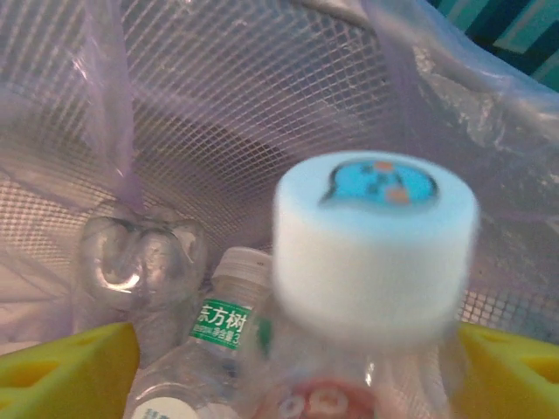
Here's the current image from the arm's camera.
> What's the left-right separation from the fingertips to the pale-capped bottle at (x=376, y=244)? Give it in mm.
Approximately 19 millimeters to the right.
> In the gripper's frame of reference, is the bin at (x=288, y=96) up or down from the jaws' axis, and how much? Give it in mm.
It's 56 millimeters up in the gripper's frame.
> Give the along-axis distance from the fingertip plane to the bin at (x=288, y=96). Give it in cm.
5.3 centimeters forward.
